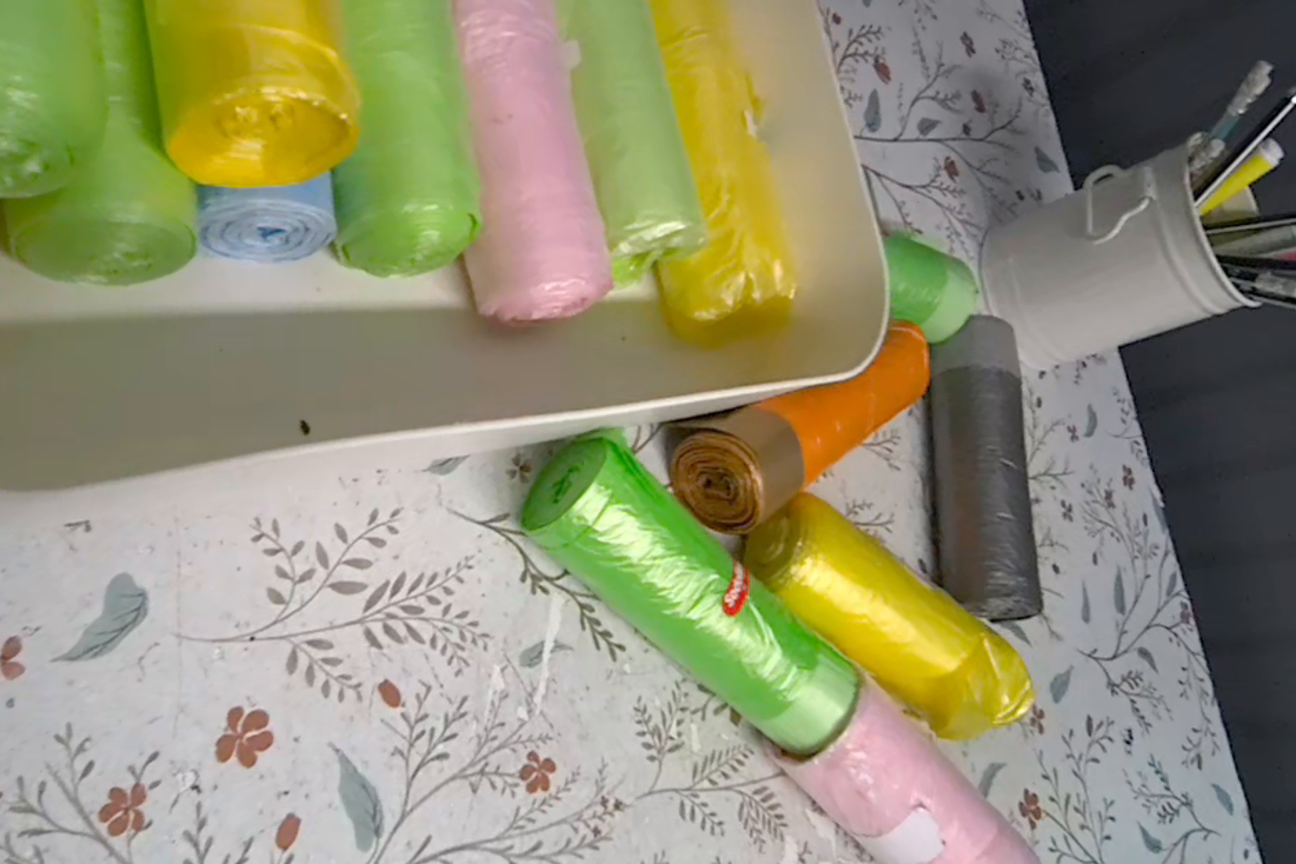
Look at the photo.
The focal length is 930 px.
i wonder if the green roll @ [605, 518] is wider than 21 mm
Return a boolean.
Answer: true
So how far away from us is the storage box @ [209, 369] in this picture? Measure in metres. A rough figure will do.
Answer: 0.29 m
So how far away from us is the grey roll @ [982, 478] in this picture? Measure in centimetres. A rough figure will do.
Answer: 46 cm
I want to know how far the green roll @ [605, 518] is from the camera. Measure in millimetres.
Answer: 314 mm
